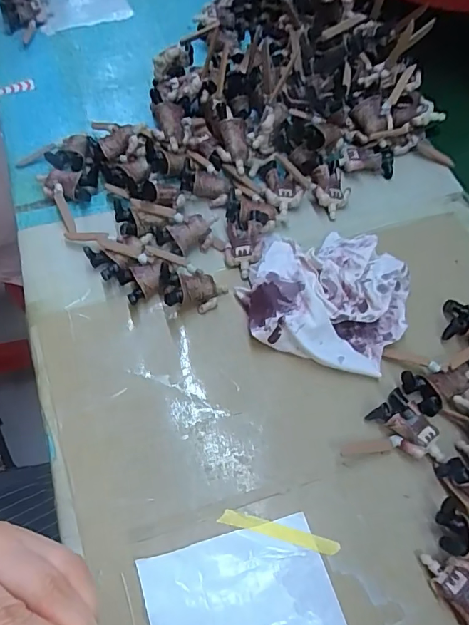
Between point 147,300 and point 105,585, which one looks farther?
point 147,300

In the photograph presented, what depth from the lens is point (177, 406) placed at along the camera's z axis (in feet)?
1.084

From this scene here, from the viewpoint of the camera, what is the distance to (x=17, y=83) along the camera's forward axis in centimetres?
55.0

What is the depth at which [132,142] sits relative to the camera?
45.6cm

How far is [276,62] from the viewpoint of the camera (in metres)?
0.509

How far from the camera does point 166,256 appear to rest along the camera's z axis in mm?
388

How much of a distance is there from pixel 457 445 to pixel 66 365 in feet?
1.014

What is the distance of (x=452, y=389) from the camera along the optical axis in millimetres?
341

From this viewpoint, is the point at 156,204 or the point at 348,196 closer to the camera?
the point at 156,204

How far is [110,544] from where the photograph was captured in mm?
271

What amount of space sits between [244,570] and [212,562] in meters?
0.022

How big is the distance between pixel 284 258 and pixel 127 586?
27.6cm

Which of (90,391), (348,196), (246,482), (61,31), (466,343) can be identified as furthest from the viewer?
(61,31)

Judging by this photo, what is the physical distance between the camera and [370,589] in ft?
0.878

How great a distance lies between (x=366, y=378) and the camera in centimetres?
35.8

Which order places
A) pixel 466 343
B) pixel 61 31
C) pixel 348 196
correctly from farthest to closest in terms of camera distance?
pixel 61 31 > pixel 348 196 > pixel 466 343

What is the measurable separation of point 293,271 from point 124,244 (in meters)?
0.149

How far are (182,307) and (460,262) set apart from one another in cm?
25.7

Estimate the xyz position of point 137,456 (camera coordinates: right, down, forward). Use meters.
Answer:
(-0.074, 0.110, 0.309)

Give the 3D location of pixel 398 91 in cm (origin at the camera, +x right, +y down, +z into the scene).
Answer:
(15.7, -20.7, 49.2)

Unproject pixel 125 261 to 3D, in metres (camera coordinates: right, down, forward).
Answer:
(-0.098, -0.039, 0.392)

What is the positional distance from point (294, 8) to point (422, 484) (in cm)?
49.5

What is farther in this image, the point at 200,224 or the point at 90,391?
the point at 200,224
